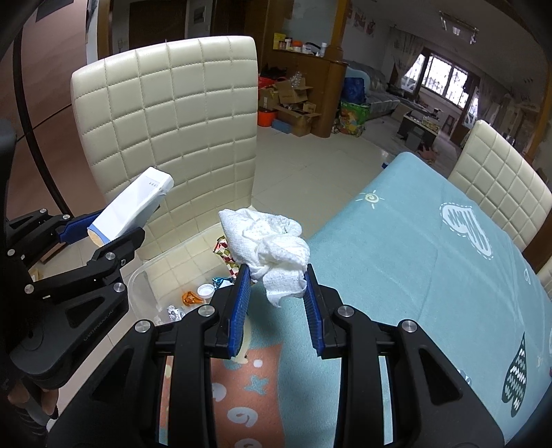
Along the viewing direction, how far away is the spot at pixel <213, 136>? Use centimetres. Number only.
43
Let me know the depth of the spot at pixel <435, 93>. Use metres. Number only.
3.42
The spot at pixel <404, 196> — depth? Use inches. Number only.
12
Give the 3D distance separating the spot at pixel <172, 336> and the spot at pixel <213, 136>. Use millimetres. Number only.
440
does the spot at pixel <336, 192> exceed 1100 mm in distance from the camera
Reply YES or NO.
YES
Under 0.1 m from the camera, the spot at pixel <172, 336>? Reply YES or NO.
YES
